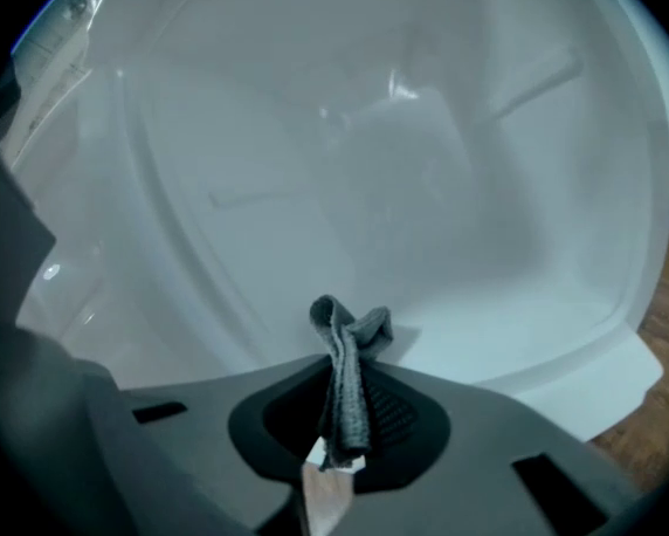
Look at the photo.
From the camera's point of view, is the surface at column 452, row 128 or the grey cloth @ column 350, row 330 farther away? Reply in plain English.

The surface at column 452, row 128 is deeper.

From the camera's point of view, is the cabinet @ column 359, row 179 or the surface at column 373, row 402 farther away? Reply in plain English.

The cabinet @ column 359, row 179 is deeper.

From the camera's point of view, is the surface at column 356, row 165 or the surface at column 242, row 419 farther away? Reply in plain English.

The surface at column 356, row 165 is deeper.

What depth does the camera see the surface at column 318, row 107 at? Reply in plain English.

Estimated at 0.163 meters.

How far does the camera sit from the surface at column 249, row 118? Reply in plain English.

0.166 meters from the camera.

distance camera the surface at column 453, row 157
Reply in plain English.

Roughly 0.145 meters from the viewpoint.

